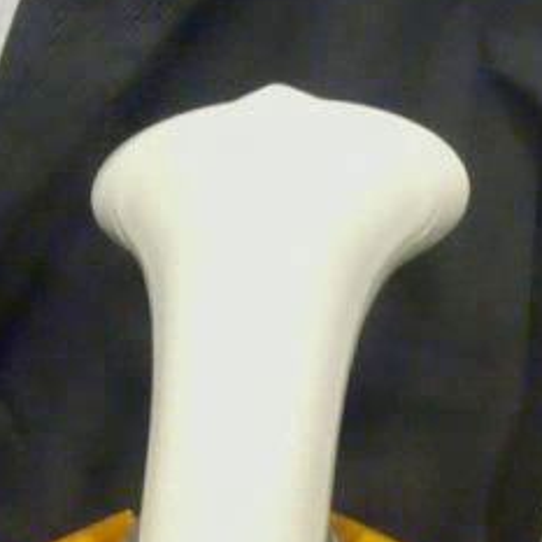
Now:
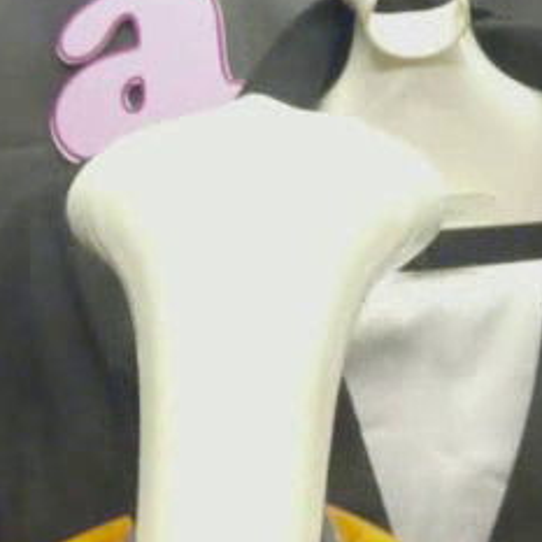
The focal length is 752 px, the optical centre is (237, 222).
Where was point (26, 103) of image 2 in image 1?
out of view
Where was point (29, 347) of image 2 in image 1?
out of view
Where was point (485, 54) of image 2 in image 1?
out of view
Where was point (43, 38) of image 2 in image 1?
out of view
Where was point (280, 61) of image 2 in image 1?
out of view
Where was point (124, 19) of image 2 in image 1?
out of view
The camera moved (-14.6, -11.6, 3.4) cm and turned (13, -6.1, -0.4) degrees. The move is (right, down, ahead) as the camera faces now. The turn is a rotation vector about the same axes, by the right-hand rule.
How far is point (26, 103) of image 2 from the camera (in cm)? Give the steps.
In image 1: out of view, so can't triangulate
Depth ≈ 81.1 cm
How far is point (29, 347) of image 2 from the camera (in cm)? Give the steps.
In image 1: out of view, so can't triangulate
Depth ≈ 29.9 cm
